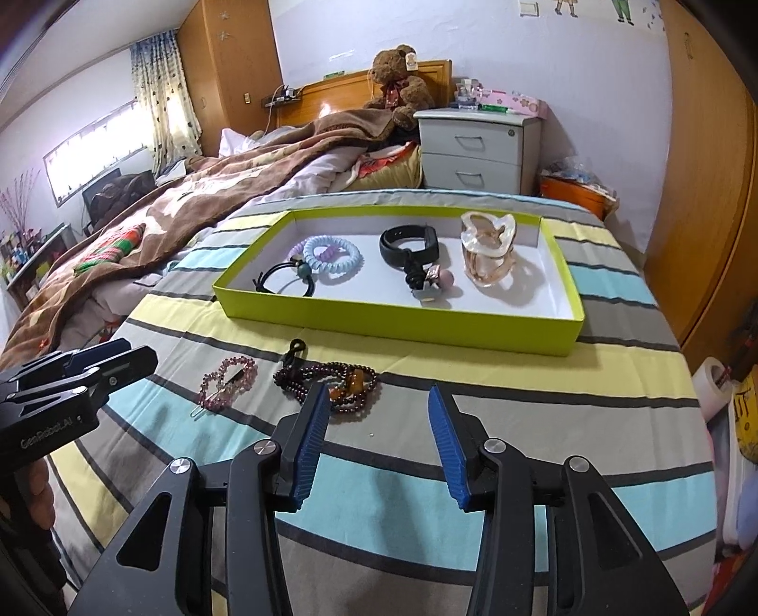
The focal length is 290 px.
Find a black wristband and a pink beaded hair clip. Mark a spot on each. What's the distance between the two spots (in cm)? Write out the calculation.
Black wristband: pixel (393, 255), depth ≈ 24.7 cm
Pink beaded hair clip: pixel (227, 388), depth ≈ 18.1 cm
Gap in the image plane ≈ 15.7 cm
Depth gap = 24.7 - 18.1 = 6.6 cm
Straight-line distance = √(gap in the image plane² + depth gap²) = √(15.7² + 6.6²) = 17.0 cm
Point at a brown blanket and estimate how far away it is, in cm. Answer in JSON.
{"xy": [190, 204], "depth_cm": 71.3}
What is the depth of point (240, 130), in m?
1.667
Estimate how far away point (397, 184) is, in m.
0.984
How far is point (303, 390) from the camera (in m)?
0.170
